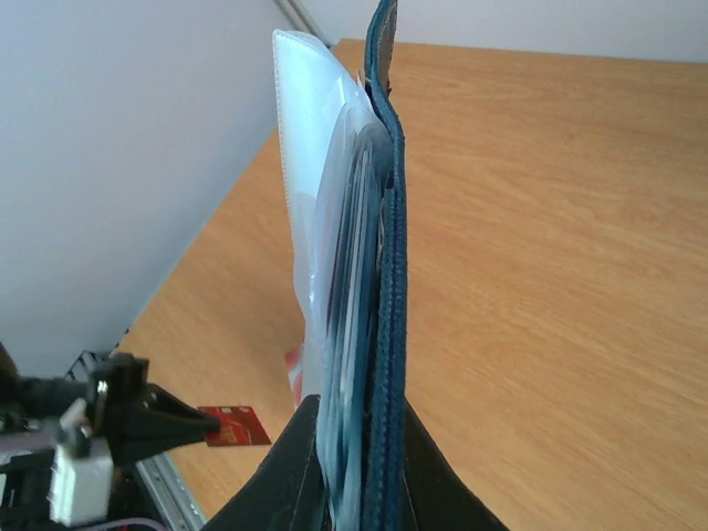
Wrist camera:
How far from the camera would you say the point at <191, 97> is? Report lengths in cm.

74.1 centimetres.

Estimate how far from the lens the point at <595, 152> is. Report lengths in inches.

17.8 inches.

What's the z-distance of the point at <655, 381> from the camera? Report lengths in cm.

34.2 centimetres.

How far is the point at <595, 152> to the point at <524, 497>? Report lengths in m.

0.343 metres.

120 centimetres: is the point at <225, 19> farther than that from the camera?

No.

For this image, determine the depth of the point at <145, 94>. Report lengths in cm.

69.2 centimetres.

